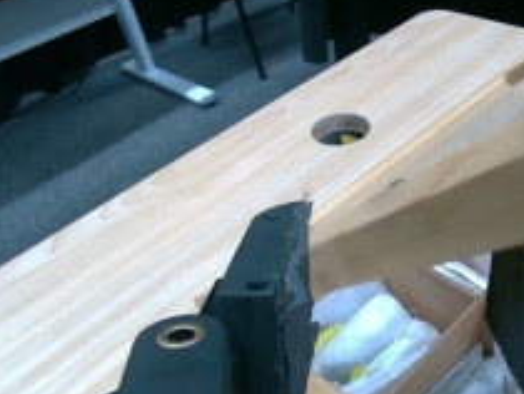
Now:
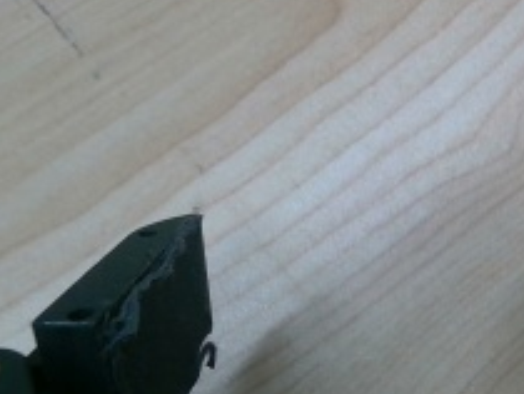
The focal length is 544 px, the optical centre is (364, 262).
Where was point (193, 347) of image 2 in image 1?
on the gripper
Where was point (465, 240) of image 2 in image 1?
out of view
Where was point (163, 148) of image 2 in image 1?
out of view
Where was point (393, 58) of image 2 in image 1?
out of view
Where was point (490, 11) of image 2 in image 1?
out of view
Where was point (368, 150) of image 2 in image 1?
out of view
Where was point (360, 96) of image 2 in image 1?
out of view
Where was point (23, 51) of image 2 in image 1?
out of view
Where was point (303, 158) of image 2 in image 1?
out of view
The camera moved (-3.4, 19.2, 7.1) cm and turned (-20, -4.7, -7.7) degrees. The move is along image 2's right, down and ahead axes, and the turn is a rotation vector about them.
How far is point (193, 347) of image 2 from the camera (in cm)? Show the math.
Same point in image 1: it moves with the camera, so can't triangulate
Depth by eye ≈ 9.2 cm
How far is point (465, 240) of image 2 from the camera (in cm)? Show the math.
Same point in image 1: out of view, so can't triangulate
Depth by eye ≈ 11.9 cm
